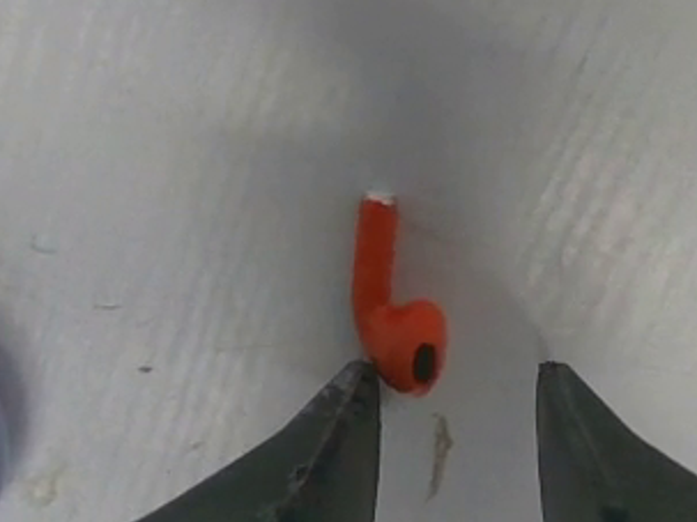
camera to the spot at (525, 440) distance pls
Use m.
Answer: 0.155m.
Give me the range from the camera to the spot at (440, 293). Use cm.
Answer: 14.9cm.
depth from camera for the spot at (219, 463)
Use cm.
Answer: 15.8cm.
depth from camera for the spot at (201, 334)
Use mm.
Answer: 153mm.
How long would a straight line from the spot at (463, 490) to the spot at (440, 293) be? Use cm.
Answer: 3.7cm.
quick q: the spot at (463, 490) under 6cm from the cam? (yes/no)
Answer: No.
